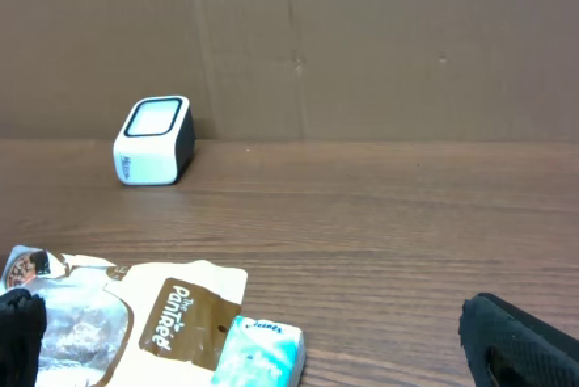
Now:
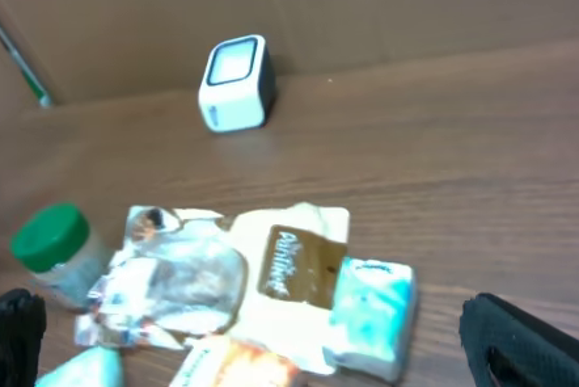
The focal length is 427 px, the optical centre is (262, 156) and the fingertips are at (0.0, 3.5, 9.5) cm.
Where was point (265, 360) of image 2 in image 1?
out of view
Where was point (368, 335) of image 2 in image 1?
out of view
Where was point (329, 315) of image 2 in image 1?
[212, 375]
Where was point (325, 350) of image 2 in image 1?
out of view
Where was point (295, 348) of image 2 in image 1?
out of view
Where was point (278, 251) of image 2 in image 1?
[168, 305]
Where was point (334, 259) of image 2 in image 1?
[226, 318]
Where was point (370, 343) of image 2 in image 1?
out of view
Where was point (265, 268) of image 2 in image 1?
[151, 322]
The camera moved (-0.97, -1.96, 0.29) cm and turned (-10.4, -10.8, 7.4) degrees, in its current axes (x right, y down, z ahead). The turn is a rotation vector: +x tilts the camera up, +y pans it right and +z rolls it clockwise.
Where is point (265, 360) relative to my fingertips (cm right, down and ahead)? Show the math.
Same point in image 1: out of view, so can't triangulate
Depth by eye ≈ 27.0 cm
Right of the camera = (x − centre x) × depth ÷ focal length = (265 − 262) × 27.0 ÷ 427 = 0.2 cm
Down from the camera = (y − centre y) × depth ÷ focal length = (360 − 156) × 27.0 ÷ 427 = 12.9 cm
Offset = (right, down, depth) − fingertips = (0.2, 12.9, 27.0) − (0.0, 3.5, 9.5) = (0.2, 9.4, 17.5) cm
If I closed now, would that point be between the fingertips? no
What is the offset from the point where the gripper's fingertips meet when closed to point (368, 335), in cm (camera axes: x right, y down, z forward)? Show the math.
Same point in image 1: out of view, so can't triangulate
Depth by eye ≈ 26.1 cm
Right of the camera = (x − centre x) × depth ÷ focal length = (368 − 262) × 26.1 ÷ 427 = 6.5 cm
Down from the camera = (y − centre y) × depth ÷ focal length = (335 − 156) × 26.1 ÷ 427 = 10.9 cm
Offset = (right, down, depth) − fingertips = (6.5, 10.9, 26.1) − (0.0, 3.5, 9.5) = (6.5, 7.4, 16.6) cm
If I closed now, would that point be between the fingertips? no
